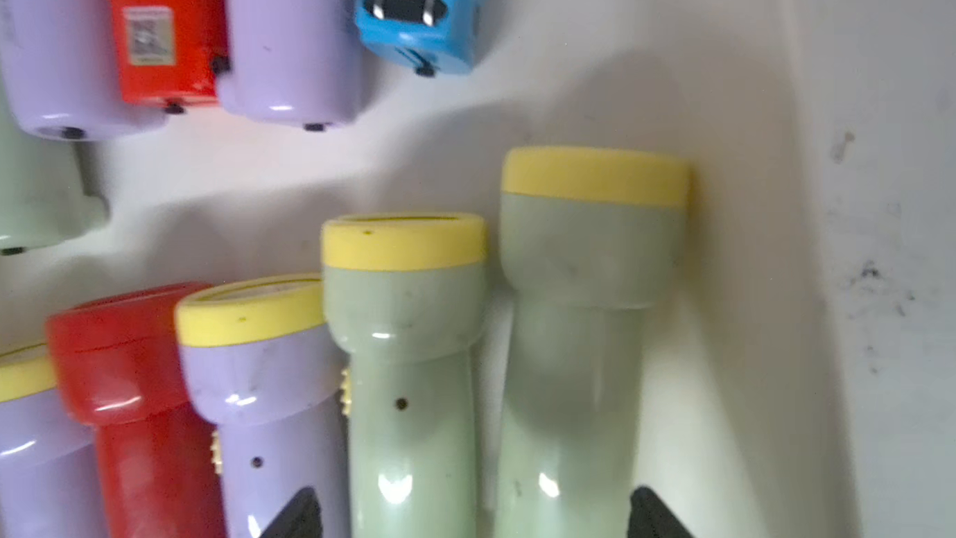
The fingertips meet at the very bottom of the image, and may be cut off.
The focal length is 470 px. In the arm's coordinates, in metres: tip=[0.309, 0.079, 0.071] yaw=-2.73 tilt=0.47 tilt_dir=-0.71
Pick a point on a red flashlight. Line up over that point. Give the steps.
Red flashlight: pixel (111, 339)
Where the gripper would land: (498, 457)
Offset right in the image ≈ -0.112 m
Offset up in the image ≈ 0.024 m
Image right, in the arm's axes = (cos(yaw), sin(yaw)) = (cos(-2.73), sin(-2.73)) = (-0.916, -0.400)
Image up, in the arm's axes = (-sin(yaw), cos(yaw)) = (0.400, -0.916)
Move = offset right * image right + offset up * image up = -0.112 * (-0.916, -0.400) + 0.024 * (0.400, -0.916) = (0.112, 0.023) m
New position = tip + move = (0.309, 0.079) + (0.112, 0.023) = (0.421, 0.102) m
Distance to move = sqrt(0.112^2 + 0.023^2) = 0.114 m
Lined up already (within 0.02 m)? 0.114 >= 0.02, so no
